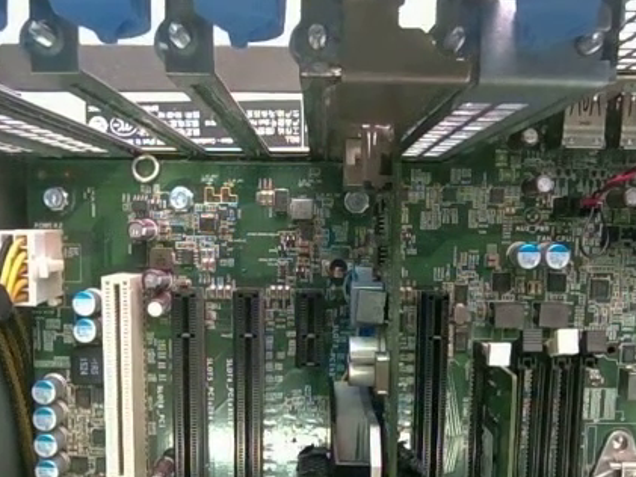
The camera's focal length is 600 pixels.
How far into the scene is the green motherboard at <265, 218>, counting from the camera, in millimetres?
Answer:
200 millimetres
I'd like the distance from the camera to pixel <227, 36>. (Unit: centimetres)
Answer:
8.8 centimetres
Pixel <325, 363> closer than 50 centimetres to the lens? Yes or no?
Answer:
Yes
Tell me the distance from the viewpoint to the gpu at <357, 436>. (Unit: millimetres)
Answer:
132 millimetres
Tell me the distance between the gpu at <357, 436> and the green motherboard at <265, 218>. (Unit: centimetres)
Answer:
8.9 centimetres
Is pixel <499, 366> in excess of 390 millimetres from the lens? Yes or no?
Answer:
No
